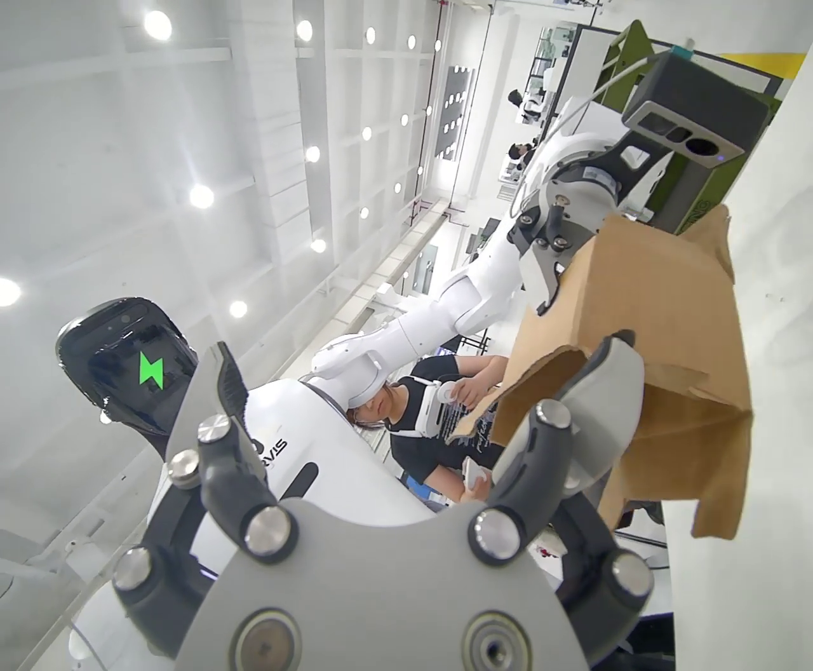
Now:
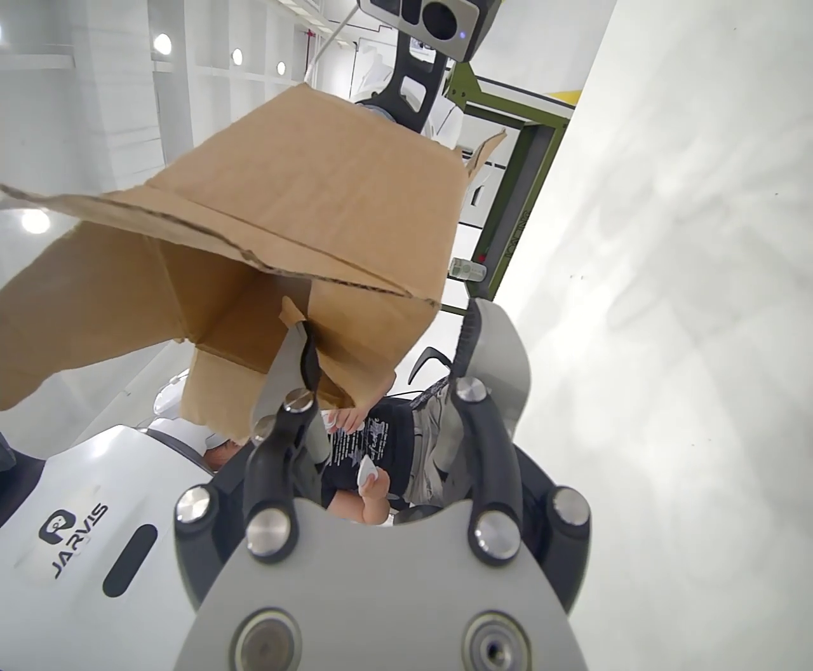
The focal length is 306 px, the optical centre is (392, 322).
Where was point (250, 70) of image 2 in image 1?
[382, 48]
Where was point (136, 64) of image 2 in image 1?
[282, 52]
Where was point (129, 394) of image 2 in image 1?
[265, 344]
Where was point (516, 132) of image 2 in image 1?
hidden
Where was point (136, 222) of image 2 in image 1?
moved
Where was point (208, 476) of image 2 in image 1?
[353, 432]
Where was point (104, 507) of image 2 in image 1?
[284, 442]
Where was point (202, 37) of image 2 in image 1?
[339, 20]
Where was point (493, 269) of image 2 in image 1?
hidden
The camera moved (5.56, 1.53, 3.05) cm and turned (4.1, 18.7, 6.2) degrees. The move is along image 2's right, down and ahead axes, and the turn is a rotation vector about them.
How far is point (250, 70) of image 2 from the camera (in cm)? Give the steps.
Match in image 1: (382, 48)
Lens distortion: too large to triangulate
Depth by eye ≈ 466.5 cm
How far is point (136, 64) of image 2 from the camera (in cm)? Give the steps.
Match in image 1: (282, 52)
Lens distortion: too large to triangulate
Depth by eye ≈ 319.0 cm
